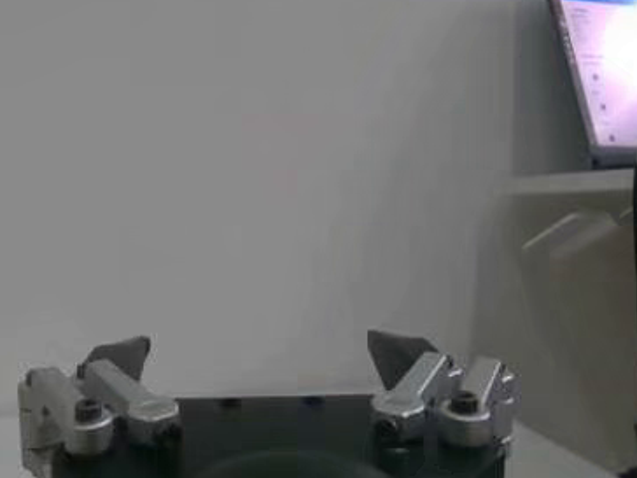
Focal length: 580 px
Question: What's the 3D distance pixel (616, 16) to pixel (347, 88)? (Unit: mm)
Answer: 333 millimetres or so.

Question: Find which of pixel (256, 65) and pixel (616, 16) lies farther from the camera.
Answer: Pixel (616, 16) is the farther one.

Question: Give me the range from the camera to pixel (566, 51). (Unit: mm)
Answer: It's 662 millimetres away.

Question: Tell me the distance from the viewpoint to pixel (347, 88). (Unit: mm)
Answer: Roughly 640 millimetres.

